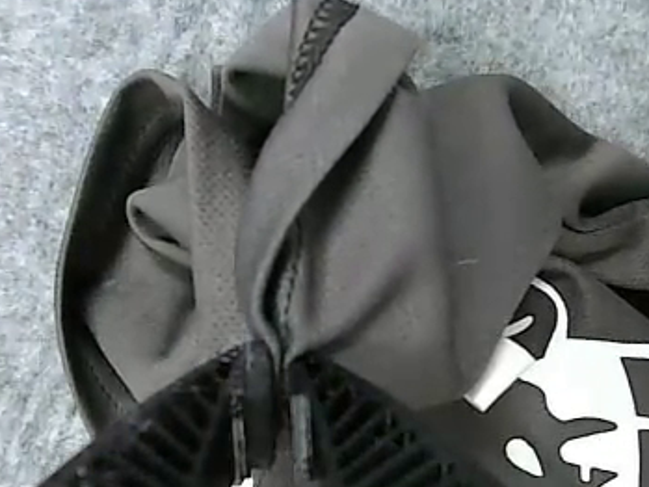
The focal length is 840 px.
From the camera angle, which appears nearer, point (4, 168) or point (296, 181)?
point (296, 181)

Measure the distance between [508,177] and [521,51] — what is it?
0.044 metres

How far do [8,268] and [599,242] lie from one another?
14.4 cm

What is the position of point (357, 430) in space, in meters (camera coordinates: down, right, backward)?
(0.024, 0.004, -0.110)

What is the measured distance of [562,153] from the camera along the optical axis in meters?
0.204

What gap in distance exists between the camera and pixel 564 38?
216 millimetres

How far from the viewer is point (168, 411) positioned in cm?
11.4

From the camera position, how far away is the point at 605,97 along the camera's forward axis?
21.8cm

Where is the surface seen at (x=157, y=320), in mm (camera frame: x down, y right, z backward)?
(17, -37, -188)

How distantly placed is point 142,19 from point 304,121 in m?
0.075

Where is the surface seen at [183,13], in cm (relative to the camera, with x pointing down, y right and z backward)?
(-5.7, -3.5, -20.7)

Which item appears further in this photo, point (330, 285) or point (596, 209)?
point (596, 209)

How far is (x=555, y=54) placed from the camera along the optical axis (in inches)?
8.51

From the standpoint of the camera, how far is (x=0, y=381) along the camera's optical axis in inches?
8.21

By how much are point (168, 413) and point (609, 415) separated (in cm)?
13.1

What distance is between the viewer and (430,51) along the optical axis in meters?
0.213

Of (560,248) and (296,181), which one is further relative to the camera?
(560,248)

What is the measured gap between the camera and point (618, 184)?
0.205 metres

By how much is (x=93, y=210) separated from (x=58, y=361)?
0.136ft

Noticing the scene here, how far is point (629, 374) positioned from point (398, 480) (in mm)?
127

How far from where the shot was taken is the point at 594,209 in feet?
0.684
